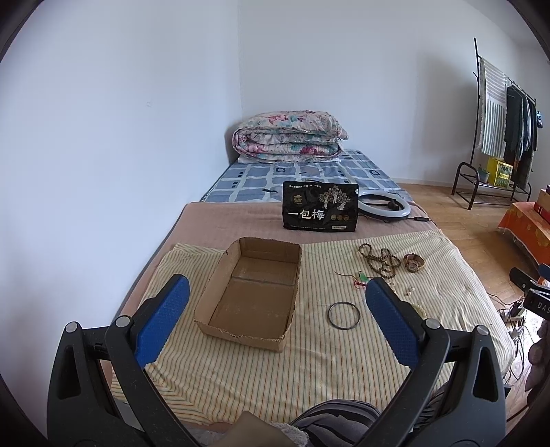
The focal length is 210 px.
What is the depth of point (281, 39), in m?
1.27
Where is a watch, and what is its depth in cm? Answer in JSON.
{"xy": [414, 262], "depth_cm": 49.0}
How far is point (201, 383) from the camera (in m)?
0.26
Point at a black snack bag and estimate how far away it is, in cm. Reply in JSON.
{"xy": [320, 206], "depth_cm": 63.4}
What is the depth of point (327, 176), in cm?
112.6
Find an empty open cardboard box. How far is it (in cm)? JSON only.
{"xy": [251, 292], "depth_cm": 44.7}
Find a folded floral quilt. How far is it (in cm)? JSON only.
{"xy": [288, 135], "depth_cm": 127.4}
